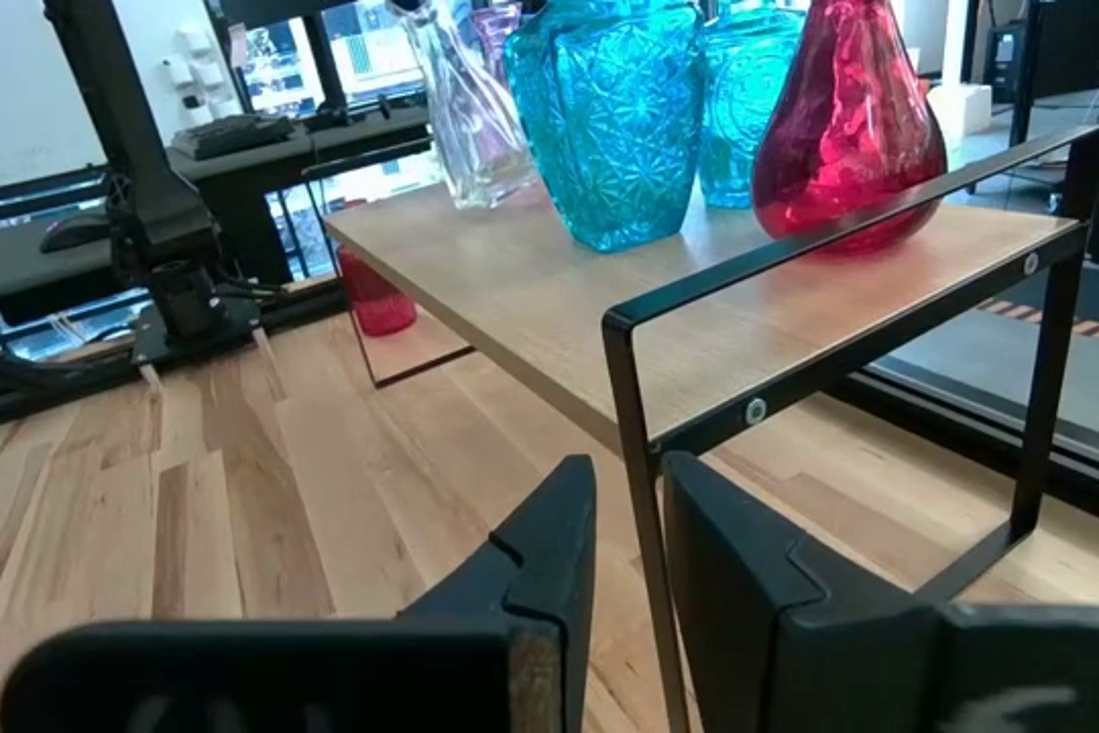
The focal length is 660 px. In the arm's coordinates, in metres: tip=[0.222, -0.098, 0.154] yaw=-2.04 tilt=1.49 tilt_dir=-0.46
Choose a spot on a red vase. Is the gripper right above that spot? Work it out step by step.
Red vase: at (853, 149)
Spot straight below the gripper: below the picture
Error right in the picture ≈ 0.093 m
Error up in the picture ≈ 0.147 m
Picture right, in the arm's axes = (cos(yaw), sin(yaw)) = (cos(-2.04), sin(-2.04)) = (-0.452, -0.892)
Picture up, in the arm's axes = (-sin(yaw), cos(yaw)) = (0.892, -0.452)
Move = error right × picture right + error up × picture up = 0.093 × (-0.452, -0.892) + 0.147 × (0.892, -0.452) = (0.089, -0.149) m
Goal = tip + move = (0.222, -0.098) + (0.089, -0.149) = (0.311, -0.247) m
Distance to move = √(0.089² + (-0.149)²) = 0.174 m
Lined up (within 0.02 m)? 0.174 ≥ 0.02, so no
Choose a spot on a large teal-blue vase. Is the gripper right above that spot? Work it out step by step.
Large teal-blue vase: at (605, 58)
Spot straight below the gripper: below the picture
Error right in the picture ≈ 0.015 m
Error up in the picture ≈ 0.191 m
Picture right, in the arm's axes = (cos(yaw), sin(yaw)) = (cos(-2.04), sin(-2.04)) = (-0.452, -0.892)
Picture up, in the arm's axes = (-sin(yaw), cos(yaw)) = (0.892, -0.452)
Move = error right × picture right + error up × picture up = 0.015 × (-0.452, -0.892) + 0.191 × (0.892, -0.452) = (0.164, -0.100) m
Goal = tip + move = (0.222, -0.098) + (0.164, -0.100) = (0.386, -0.198) m
Distance to move = √(0.164² + (-0.100)²) = 0.192 m
Lined up (within 0.02 m)? 0.192 ≥ 0.02, so no
